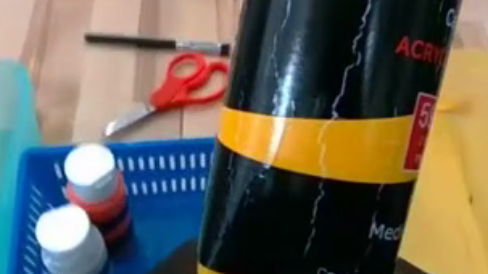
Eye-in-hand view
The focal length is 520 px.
- Is the silver-white cap at 92,173 too big across to fit between gripper fingers set to 1.5 cm?
- Yes.
- Could you work out how the small blue plastic basket at 165,165 must move to reach the silver-white cap at 92,173, in terms of the camera's left/right, up/down and forward/back?
- Left by 2.9 cm; down by 0.5 cm; back by 8.1 cm.
